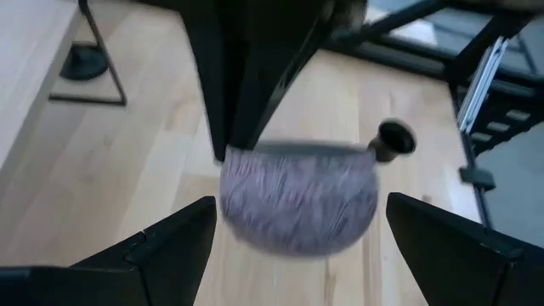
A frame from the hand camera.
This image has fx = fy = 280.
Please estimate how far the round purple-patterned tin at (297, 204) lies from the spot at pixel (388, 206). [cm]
4.4 centimeters.

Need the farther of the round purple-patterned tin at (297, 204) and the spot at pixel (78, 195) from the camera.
The spot at pixel (78, 195).

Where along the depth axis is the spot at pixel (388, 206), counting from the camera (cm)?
10.8 centimeters.

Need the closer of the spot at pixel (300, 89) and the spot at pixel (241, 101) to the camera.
The spot at pixel (241, 101).

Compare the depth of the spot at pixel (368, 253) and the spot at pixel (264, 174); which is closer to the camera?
The spot at pixel (264, 174).

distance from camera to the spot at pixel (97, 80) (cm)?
37.5 centimeters.

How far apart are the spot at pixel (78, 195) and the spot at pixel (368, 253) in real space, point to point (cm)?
34.3 centimeters.

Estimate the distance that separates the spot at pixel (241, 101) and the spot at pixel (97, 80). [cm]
37.1 centimeters.

